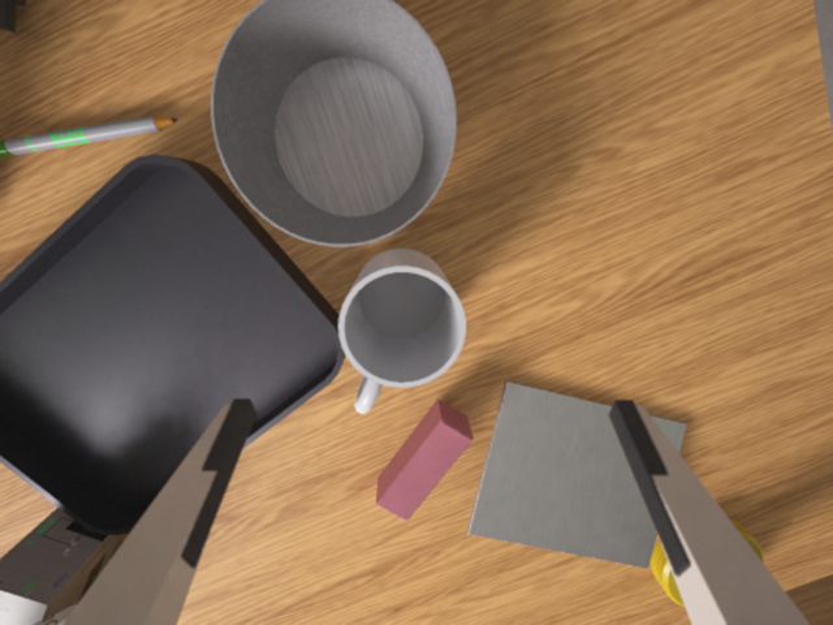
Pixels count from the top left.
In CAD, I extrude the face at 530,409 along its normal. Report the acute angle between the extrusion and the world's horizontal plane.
77°.
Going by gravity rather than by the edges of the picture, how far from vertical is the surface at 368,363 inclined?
1°.
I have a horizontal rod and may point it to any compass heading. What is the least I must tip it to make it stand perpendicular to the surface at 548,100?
90°.
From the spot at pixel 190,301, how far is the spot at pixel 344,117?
16.5 cm.
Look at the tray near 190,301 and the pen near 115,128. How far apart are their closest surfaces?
1.7 cm.
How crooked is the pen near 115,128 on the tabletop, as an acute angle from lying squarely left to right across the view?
9°.
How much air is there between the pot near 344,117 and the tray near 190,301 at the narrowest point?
2.8 cm.
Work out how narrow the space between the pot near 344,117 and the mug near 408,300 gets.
1.3 cm.
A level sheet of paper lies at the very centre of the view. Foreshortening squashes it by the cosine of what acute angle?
16°.
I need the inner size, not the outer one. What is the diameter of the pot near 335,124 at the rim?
12.0 cm.
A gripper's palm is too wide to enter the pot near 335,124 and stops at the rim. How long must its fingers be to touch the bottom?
5.8 cm.
